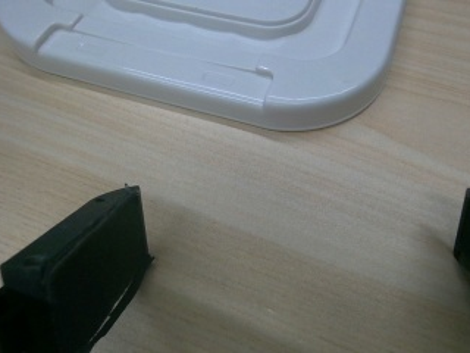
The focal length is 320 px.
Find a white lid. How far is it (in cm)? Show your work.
Pixel: (275, 63)
Edge pixels: (34, 65), (388, 65)
Apparent size = 388 - 34 = 354 px
True size ≈ 13.9 cm
Distance = focal length × true size / apparent size = 320 × 13.9 / 354 = 12.6 cm
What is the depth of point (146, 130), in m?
0.118
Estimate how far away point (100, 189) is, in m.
0.108
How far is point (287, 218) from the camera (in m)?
0.102
